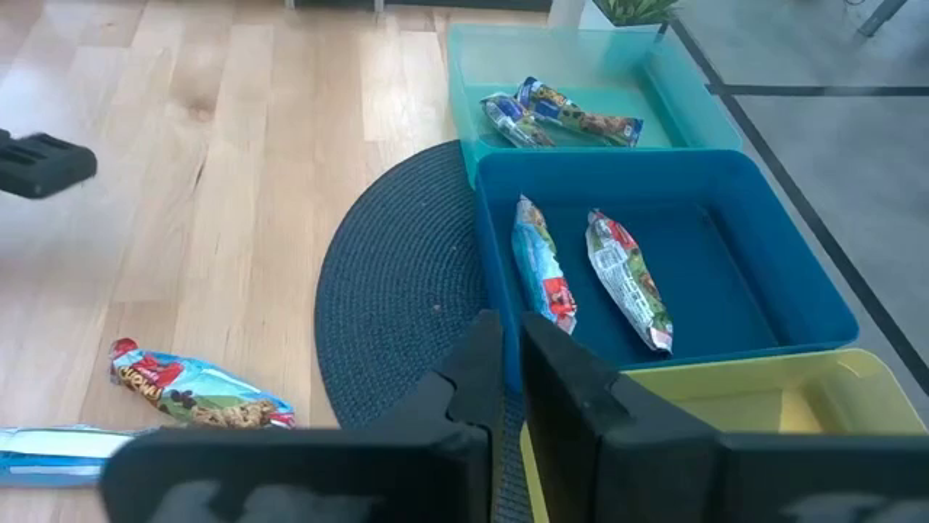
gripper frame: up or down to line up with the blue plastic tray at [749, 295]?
The gripper should go down.

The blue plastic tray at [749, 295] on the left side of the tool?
Nope

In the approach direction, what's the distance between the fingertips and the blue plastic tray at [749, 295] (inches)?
Around 11.6 in to go.

